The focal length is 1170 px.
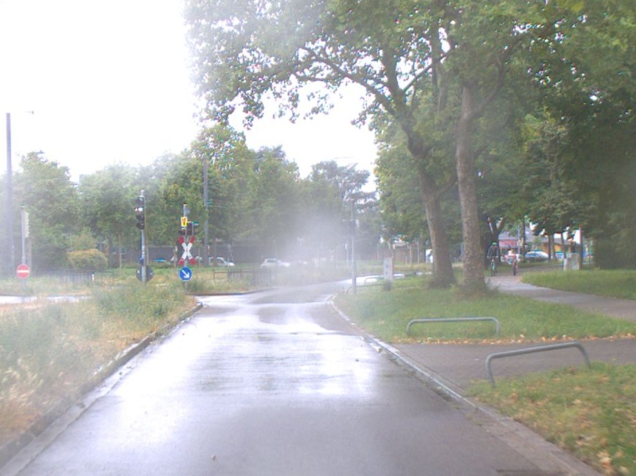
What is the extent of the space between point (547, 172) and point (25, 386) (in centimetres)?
6074

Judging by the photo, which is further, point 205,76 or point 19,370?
point 205,76

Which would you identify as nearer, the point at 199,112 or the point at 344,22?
the point at 344,22

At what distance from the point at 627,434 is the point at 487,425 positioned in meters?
1.76

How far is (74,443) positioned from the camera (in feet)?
31.6

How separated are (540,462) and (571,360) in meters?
6.14

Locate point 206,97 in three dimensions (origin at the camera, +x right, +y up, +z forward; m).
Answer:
(-3.58, 4.32, 37.57)

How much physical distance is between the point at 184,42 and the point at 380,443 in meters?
27.0

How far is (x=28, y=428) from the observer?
30.9 ft

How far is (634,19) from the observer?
2547cm

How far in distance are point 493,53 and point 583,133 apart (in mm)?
13930

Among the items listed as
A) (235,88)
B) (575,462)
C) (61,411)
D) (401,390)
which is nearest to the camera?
(575,462)

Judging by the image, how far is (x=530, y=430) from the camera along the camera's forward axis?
10522 millimetres

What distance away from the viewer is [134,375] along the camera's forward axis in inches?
602

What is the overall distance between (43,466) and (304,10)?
3010 cm

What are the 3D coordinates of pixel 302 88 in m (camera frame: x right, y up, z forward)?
(-0.55, 4.93, 40.51)

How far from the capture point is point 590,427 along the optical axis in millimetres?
10405

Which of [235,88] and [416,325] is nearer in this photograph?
[416,325]

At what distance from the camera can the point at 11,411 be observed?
929 centimetres

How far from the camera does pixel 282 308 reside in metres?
35.8

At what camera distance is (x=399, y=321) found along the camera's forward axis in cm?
2488

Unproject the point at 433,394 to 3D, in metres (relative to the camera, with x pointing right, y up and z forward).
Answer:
(1.34, -1.74, 13.61)

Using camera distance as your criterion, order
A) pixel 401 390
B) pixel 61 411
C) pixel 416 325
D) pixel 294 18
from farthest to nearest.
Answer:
pixel 294 18 → pixel 416 325 → pixel 401 390 → pixel 61 411
